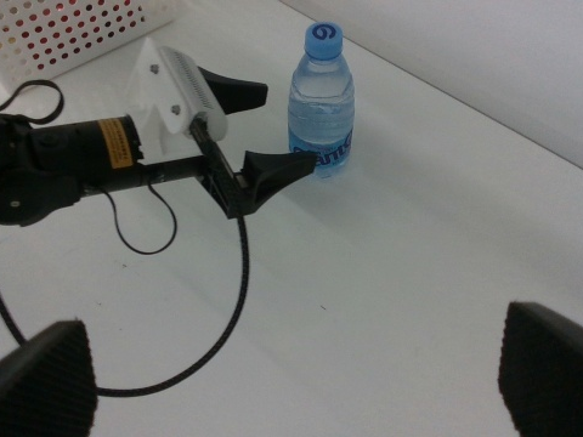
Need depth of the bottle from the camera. It's roughly 0.500 m from the lens.
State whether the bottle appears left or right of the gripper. Right.
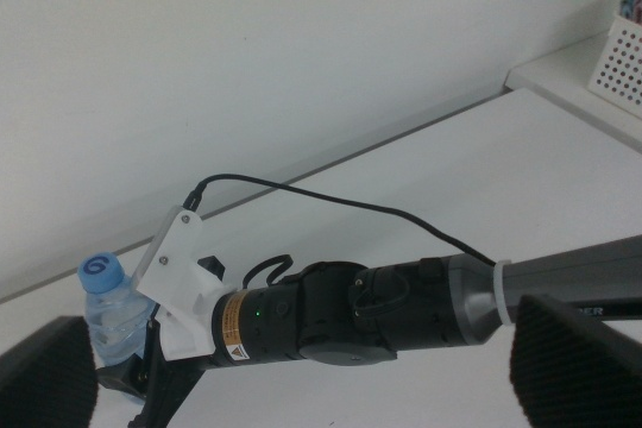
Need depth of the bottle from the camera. It's roughly 0.427 m from the lens.
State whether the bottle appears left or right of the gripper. Left.
